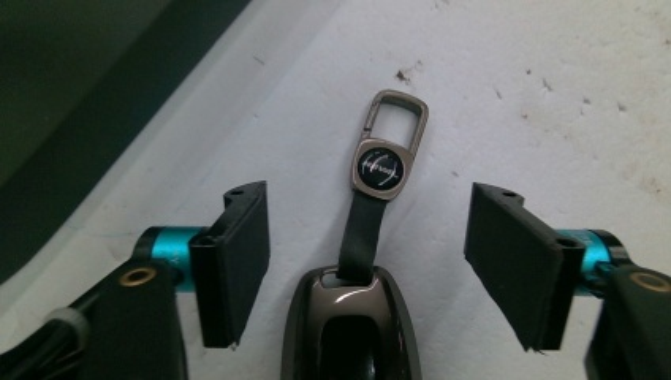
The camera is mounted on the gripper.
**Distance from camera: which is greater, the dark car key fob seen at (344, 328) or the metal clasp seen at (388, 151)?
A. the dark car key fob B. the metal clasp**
B. the metal clasp

